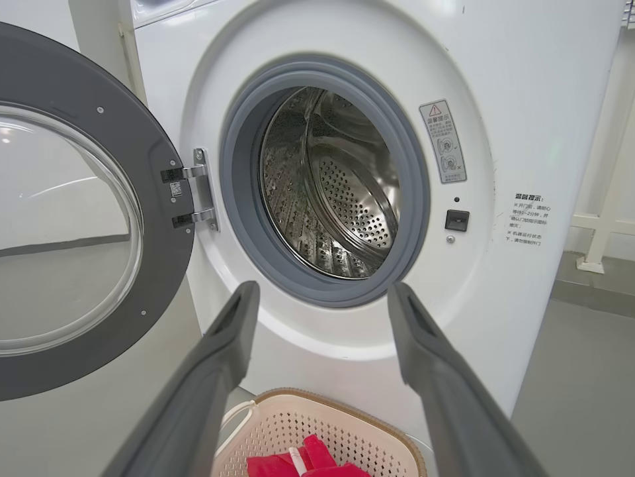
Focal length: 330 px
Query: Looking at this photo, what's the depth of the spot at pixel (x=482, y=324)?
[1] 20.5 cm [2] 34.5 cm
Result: [2]
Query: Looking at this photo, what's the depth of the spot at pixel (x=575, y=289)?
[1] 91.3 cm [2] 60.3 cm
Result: [1]
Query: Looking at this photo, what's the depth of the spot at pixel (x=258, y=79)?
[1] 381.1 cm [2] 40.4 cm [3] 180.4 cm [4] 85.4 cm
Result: [2]
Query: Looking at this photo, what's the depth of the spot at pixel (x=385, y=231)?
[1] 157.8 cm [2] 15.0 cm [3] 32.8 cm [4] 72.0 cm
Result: [4]
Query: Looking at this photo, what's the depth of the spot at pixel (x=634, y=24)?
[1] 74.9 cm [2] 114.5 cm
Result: [1]
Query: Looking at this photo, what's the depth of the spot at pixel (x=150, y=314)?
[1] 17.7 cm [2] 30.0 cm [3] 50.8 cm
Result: [3]
